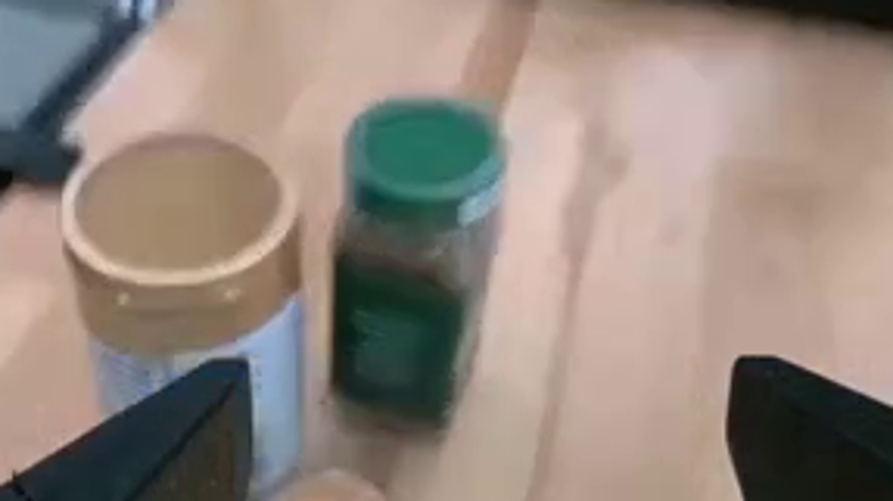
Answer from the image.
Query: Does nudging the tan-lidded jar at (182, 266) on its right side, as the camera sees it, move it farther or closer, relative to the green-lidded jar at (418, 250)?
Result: farther
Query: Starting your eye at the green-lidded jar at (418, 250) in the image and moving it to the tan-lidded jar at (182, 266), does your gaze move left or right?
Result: left
